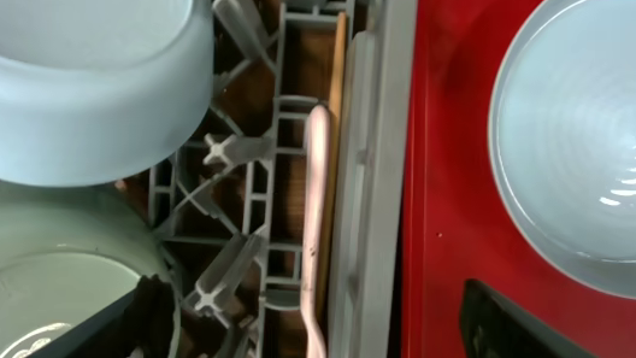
fingertip distance (the bowl at pixel (596, 123)):
21.3 centimetres
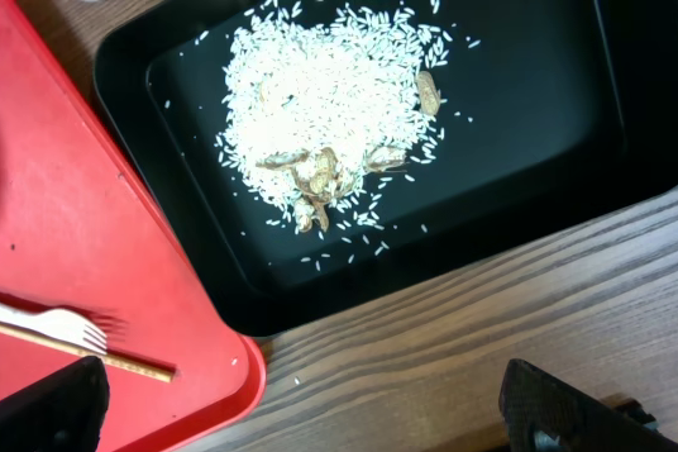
fingertip distance (the white fork):
27.0 centimetres
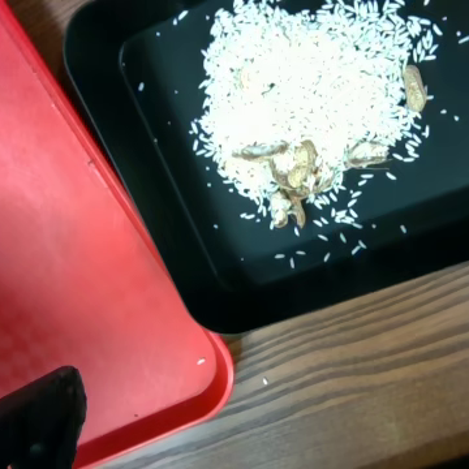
fingertip distance (the red tray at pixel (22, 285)):
26.6 centimetres
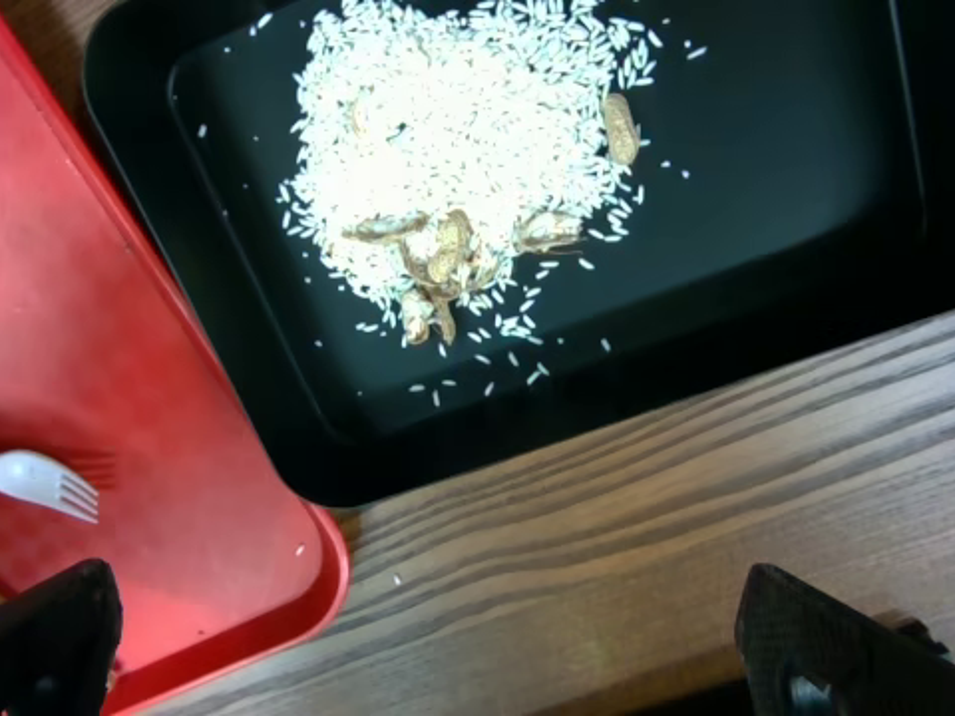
fingertip distance (the white fork):
26.7 centimetres
